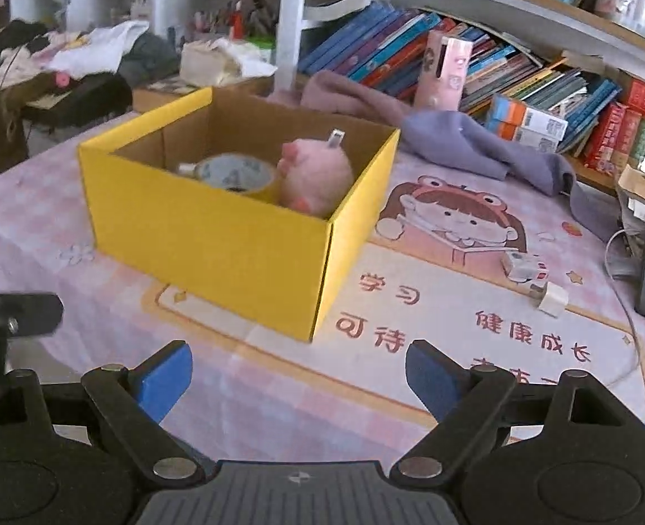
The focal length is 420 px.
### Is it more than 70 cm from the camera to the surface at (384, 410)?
no

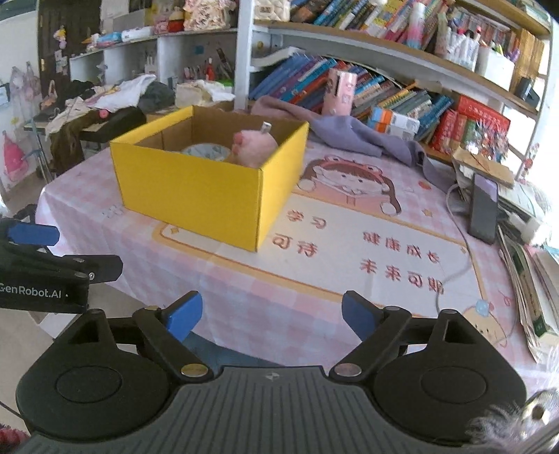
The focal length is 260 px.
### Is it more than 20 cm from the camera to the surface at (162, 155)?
yes

